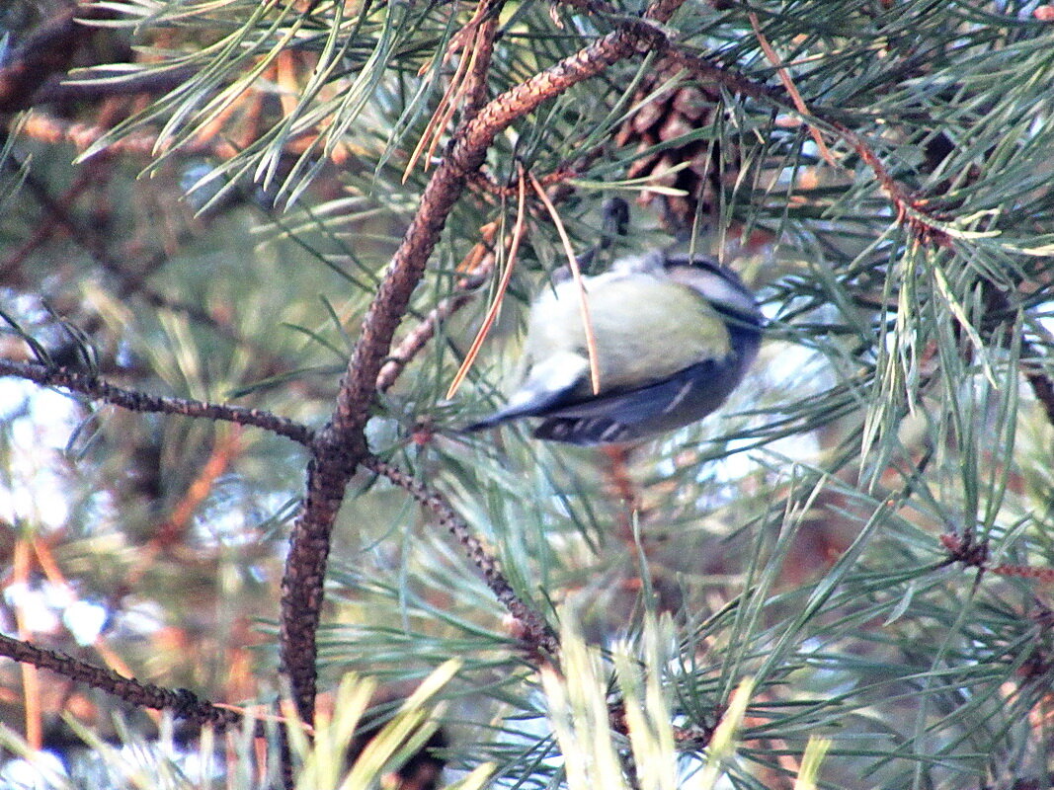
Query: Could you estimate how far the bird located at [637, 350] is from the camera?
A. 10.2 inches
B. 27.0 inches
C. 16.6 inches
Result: B
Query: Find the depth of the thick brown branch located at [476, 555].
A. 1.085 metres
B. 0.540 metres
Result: B
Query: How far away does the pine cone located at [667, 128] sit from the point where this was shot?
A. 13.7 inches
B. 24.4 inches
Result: B
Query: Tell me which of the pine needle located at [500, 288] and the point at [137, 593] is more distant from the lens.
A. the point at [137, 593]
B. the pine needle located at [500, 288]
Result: A
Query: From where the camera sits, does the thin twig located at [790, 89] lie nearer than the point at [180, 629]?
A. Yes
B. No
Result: A
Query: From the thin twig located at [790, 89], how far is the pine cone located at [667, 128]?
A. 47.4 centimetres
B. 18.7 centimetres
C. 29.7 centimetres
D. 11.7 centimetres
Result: D
